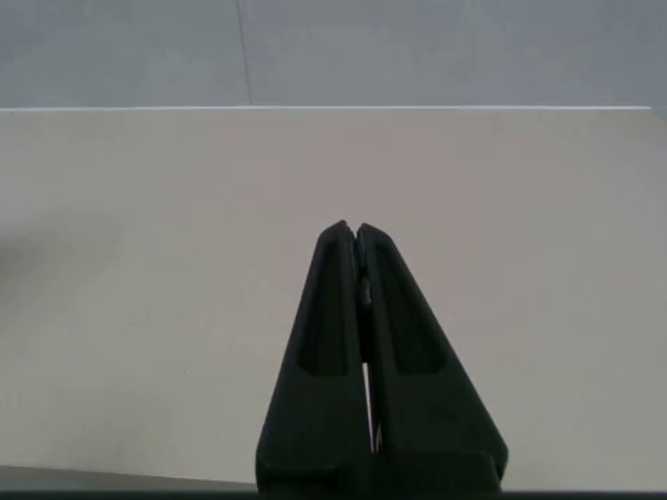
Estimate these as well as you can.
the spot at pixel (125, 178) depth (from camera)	554mm
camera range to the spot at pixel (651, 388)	326mm
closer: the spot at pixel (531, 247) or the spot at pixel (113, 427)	the spot at pixel (113, 427)
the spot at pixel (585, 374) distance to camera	333mm
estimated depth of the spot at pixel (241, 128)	666mm
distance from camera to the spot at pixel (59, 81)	723mm
